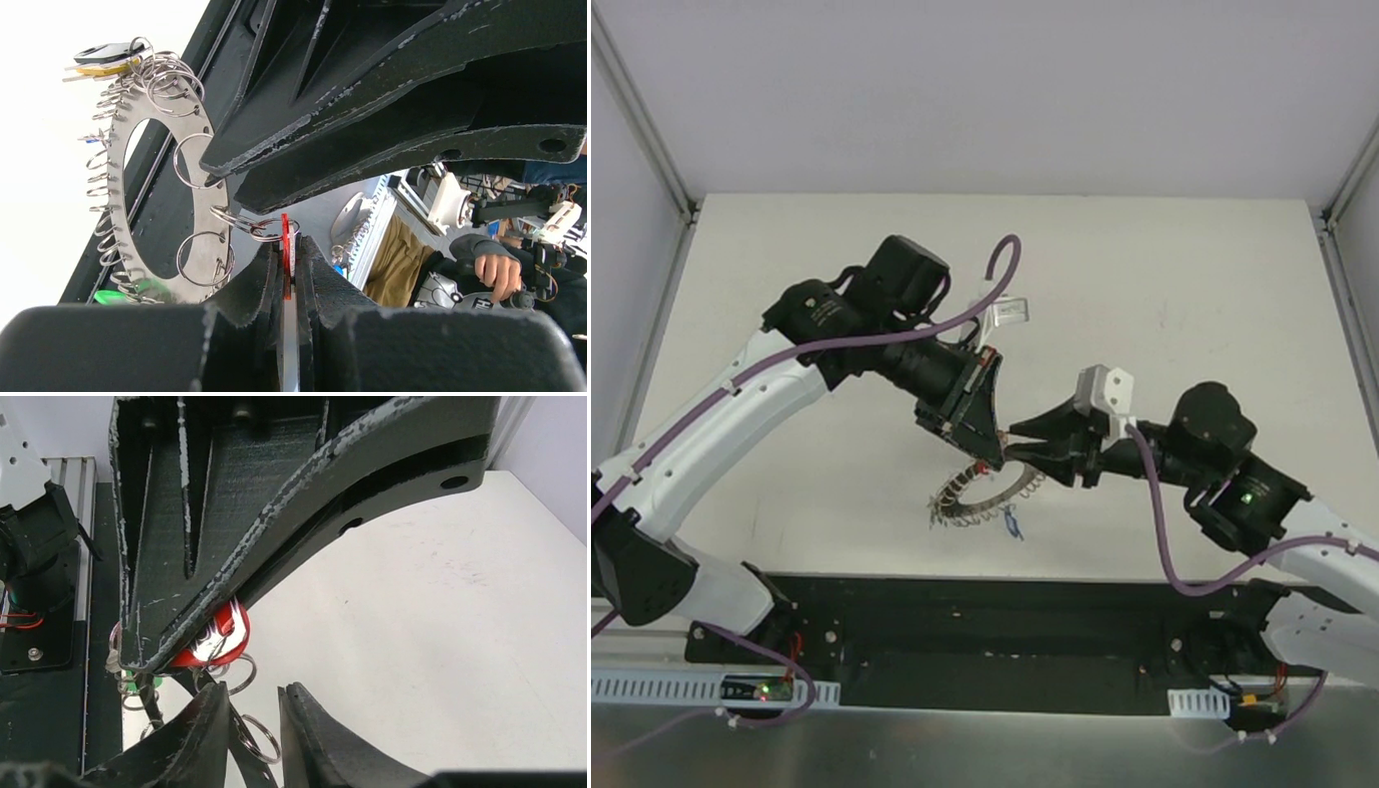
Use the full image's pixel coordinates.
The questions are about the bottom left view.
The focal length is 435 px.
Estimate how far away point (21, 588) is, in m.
0.445
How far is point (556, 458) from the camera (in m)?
0.706
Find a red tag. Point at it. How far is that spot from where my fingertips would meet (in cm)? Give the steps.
Where the fingertips would meet: pixel (253, 692), depth ≈ 14.9 cm
Red tag: pixel (217, 633), depth ≈ 13.5 cm
Ahead = object depth − fingertip depth = 13.5 − 14.9 = -1.4 cm
Right of the fingertips ≈ -1.1 cm
Down from the fingertips ≈ -2.0 cm
Distance = √(ahead² + right² + down²) = √((-1.4)² + (-1.1)² + (-2.0)²) = 2.7 cm
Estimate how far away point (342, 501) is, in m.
0.126
